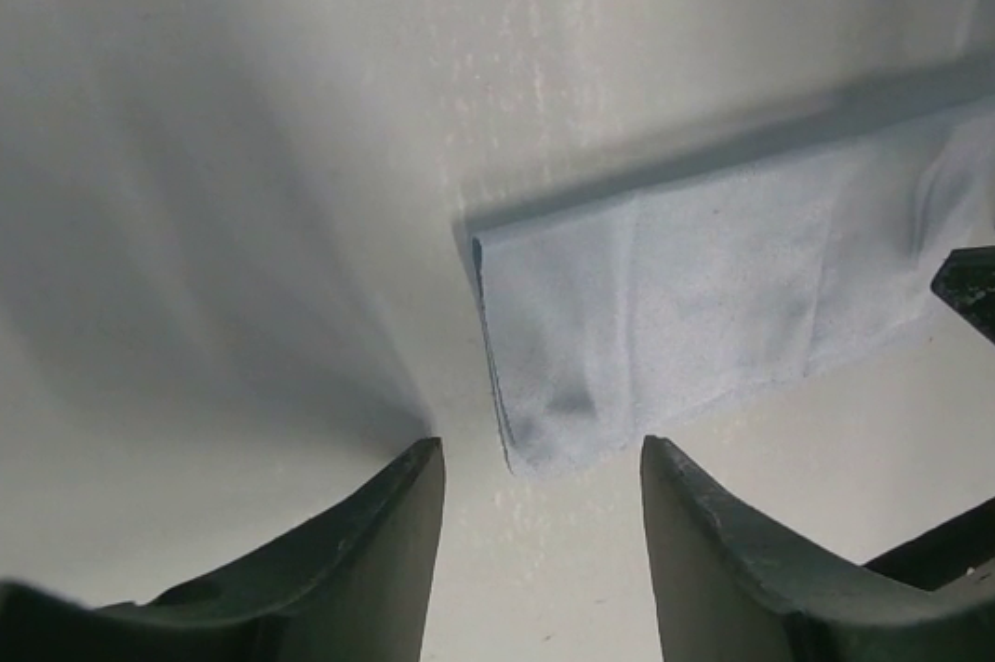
How far is the grey-blue cloth at [644, 307] beyond where the jaws currently end, along the gripper axis in centimetres? A rough figure will do. Write numbers in words.
three centimetres
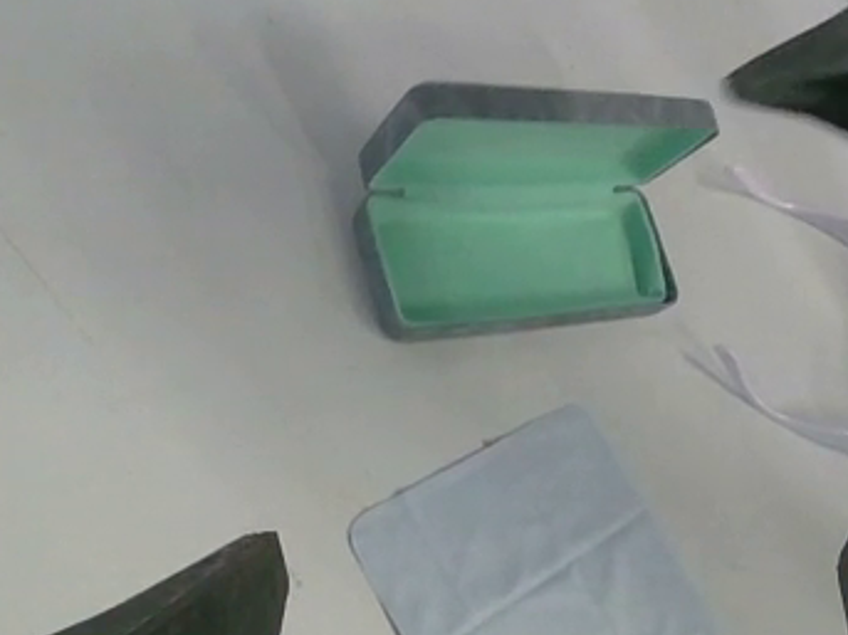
How far is the grey-blue cloth at [547, 613] beyond where the jaws currently end, along the gripper axis in centimetres? A rough figure will do. Write numbers in words.
twelve centimetres
